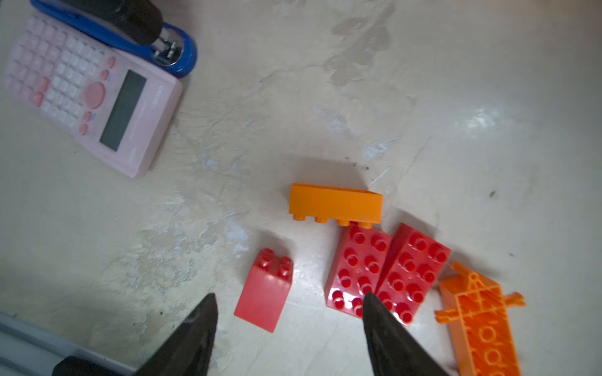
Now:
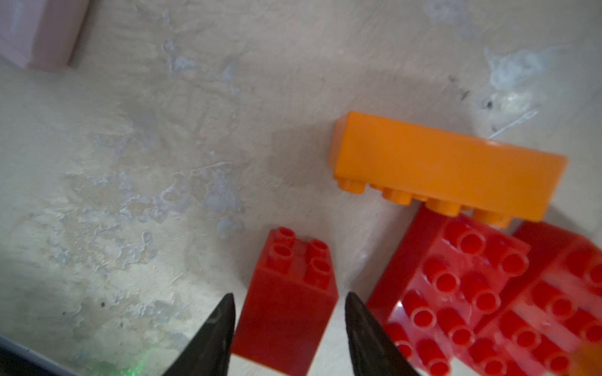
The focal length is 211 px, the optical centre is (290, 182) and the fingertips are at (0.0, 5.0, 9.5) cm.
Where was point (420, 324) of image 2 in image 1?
[345, 286]
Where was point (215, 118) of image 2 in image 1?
[229, 189]
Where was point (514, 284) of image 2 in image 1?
[391, 258]
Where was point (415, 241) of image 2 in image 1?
[341, 242]
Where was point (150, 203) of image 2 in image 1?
[193, 241]
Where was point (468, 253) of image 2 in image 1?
[360, 243]
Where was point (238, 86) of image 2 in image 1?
[241, 172]
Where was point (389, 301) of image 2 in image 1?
[332, 278]
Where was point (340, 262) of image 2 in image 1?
[306, 261]
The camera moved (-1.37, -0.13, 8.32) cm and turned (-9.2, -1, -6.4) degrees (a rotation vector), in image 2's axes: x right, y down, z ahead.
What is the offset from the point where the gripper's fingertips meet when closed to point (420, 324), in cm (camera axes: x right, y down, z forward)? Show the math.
Match in image 1: (345, 286)
Lens distortion: small
Without the rotation = (345, 286) rotated by (9.2, 1, 6.4) degrees = (336, 252)
Shift in x = 336 - 420 = -84 px
Pixels from centre = 336 - 290 = 46 px
Depth = (focal length · move right - pixels from centre · move ahead) / shift = (211 · (-1.37) - 46 · 8.32) / (-84) = (-289.07 - 382.72) / (-84) = -671.79 / (-84) = 8.0 cm
Right of the camera ≈ 4.9 cm
Down from the camera ≈ 5.1 cm
Offset = (right, down, depth) - fingertips = (4.9, 5.1, 8.0) - (0.0, 5.0, 9.5) = (4.9, 0.1, -1.5) cm
Between the fingers? maybe
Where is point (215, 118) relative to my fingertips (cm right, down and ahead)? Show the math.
Match in image 1: (229, 189)
Lens distortion: small, but non-square pixels can throw off triangulation
Depth by eye ≈ 9.8 cm
Right of the camera ≈ -3.5 cm
Down from the camera ≈ -2.8 cm
Offset = (right, down, depth) - fingertips = (-3.5, -2.8, 9.8) - (0.0, 5.0, 9.5) = (-3.5, -7.8, 0.3) cm
Between the fingers? no
